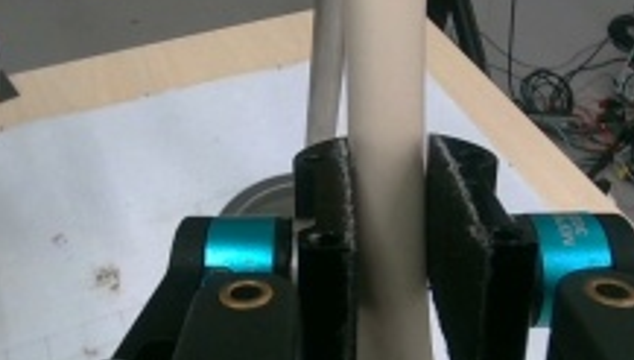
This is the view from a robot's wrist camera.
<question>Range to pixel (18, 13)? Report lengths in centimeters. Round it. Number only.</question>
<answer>169</answer>
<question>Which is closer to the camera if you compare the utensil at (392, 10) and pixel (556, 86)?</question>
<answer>utensil at (392, 10)</answer>
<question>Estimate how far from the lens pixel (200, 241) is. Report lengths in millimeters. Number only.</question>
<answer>83</answer>
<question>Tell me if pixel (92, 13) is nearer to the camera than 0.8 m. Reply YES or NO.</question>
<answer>NO</answer>
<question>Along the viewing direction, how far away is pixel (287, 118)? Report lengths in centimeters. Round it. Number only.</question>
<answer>56</answer>
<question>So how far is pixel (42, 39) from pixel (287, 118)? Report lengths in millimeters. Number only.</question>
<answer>1295</answer>
